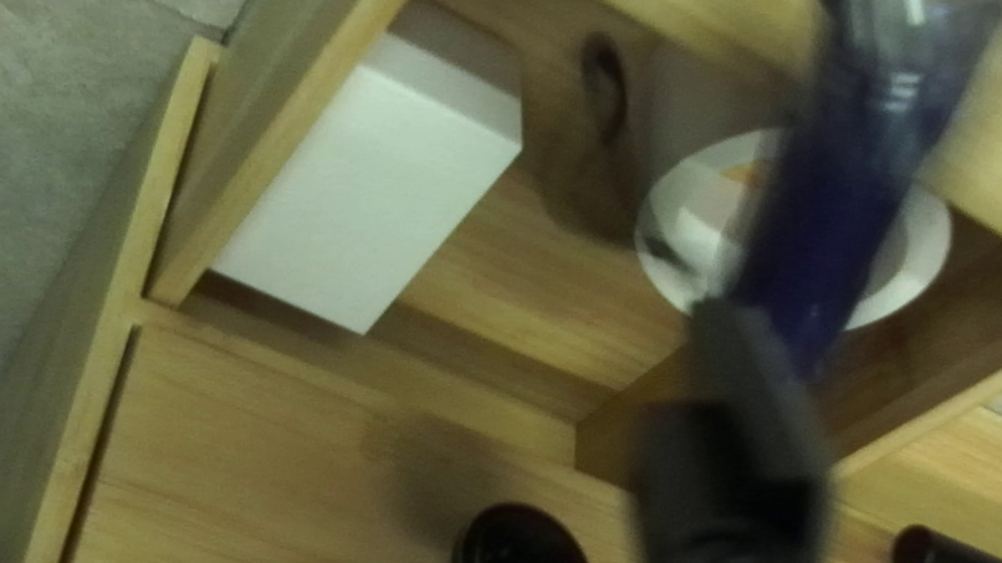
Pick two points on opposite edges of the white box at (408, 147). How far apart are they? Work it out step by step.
True size ≈ 7.0 cm
Opposite edges: (291, 303), (493, 36)
Size in pixels = √((493 − 291)² + (303 − 36)²) = 335 px
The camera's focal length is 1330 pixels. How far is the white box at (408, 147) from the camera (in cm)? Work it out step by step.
Depth = focal length × true size / size in pixels = 1330 × 7.0 / 335 = 27.8 cm
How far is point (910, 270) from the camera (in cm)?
27.5
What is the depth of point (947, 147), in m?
0.218
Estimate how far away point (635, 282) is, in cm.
34.9
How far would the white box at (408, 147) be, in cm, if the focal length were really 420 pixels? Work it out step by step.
Depth = focal length × true size / size in pixels = 420 × 7.0 / 335 = 8.8 cm
